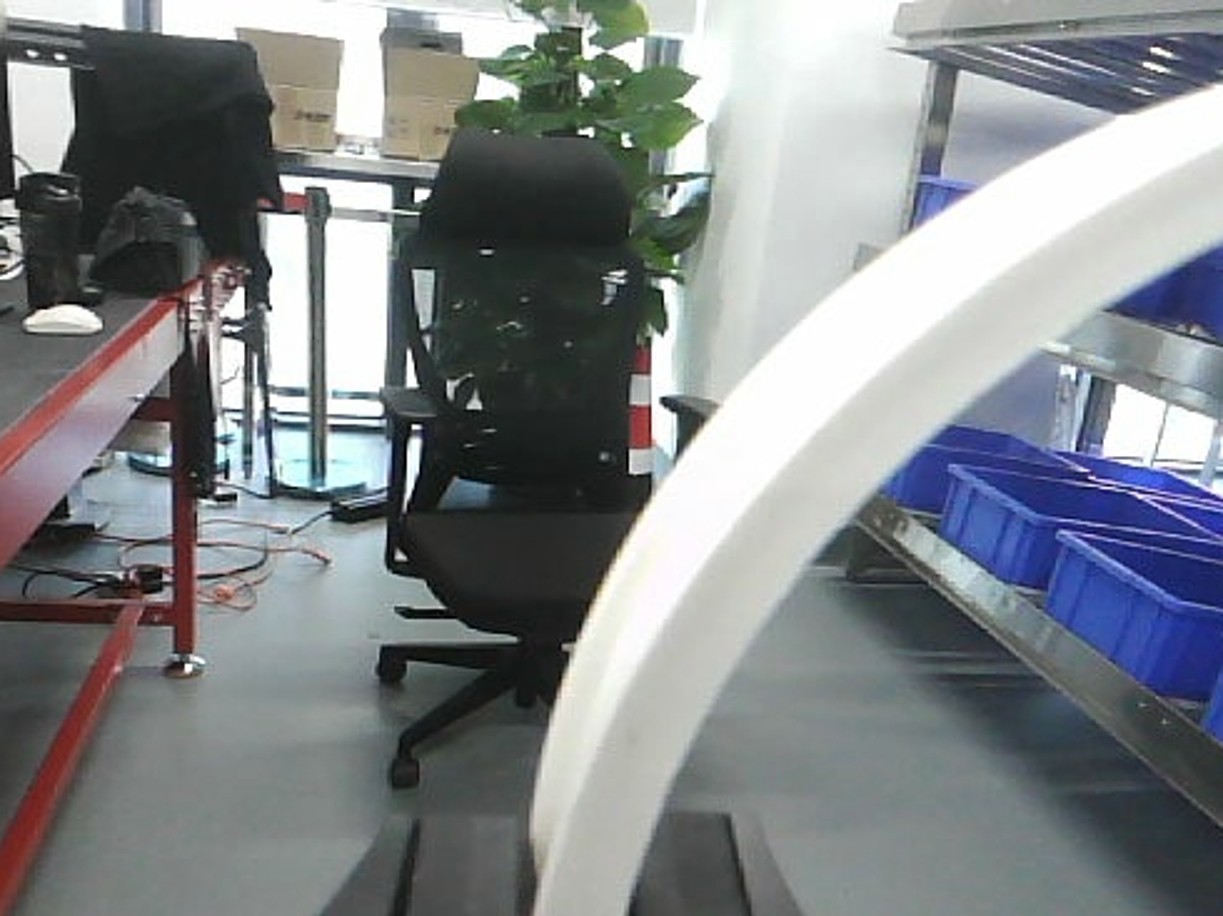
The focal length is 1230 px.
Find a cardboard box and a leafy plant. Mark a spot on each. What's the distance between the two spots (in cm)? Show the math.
Cardboard box: pixel (430, 86), depth ≈ 328.2 cm
Leafy plant: pixel (572, 93), depth ≈ 333.8 cm
Difference across the image ≈ 37.9 cm
Depth difference = 333.8 - 328.2 = 5.6 cm
Distance = √(difference across the image² + depth difference²) = √(37.9² + 5.6²) = 38.3 cm
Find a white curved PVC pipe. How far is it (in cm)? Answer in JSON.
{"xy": [1062, 235], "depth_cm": 7.6}
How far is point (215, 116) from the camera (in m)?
2.409
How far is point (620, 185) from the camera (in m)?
2.326
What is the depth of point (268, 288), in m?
2.847
